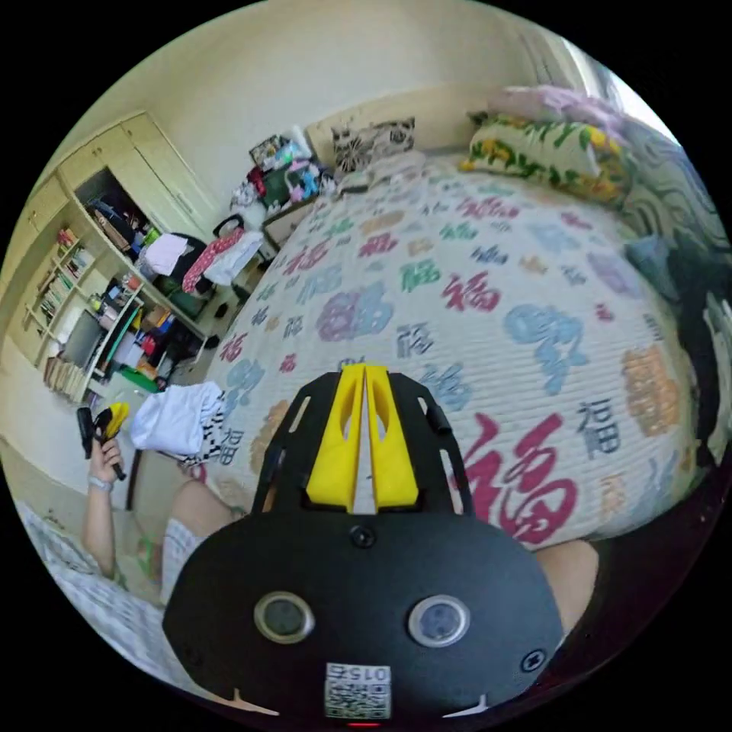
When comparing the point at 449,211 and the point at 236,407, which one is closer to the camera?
the point at 236,407

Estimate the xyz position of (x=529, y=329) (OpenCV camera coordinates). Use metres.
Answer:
(0.278, -0.074, 0.304)

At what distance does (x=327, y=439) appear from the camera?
7.6 cm

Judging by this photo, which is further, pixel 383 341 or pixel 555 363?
pixel 383 341

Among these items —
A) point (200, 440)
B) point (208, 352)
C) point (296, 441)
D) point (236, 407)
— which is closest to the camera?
point (296, 441)

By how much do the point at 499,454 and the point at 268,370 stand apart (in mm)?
489

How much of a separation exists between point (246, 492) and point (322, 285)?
547mm

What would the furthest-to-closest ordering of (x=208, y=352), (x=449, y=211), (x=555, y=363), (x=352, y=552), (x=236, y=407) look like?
(x=208, y=352), (x=449, y=211), (x=236, y=407), (x=555, y=363), (x=352, y=552)

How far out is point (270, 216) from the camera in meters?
1.424

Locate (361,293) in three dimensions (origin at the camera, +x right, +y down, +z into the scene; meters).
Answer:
(-0.015, -0.187, 0.493)

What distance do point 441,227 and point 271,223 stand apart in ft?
5.081

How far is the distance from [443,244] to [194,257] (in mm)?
1674

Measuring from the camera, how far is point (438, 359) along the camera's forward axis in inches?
13.44

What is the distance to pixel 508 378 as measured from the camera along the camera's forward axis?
0.930ft

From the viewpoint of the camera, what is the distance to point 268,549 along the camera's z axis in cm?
3.9

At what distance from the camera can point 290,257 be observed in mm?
821

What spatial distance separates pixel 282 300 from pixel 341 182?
3.837ft

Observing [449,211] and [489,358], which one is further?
[449,211]

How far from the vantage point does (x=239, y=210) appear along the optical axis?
128.6 cm

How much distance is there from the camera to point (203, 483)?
37.0 cm

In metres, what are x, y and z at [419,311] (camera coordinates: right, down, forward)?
(0.101, -0.119, 0.405)

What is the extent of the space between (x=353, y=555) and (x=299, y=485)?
0.029 meters

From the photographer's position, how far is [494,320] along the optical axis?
0.336m
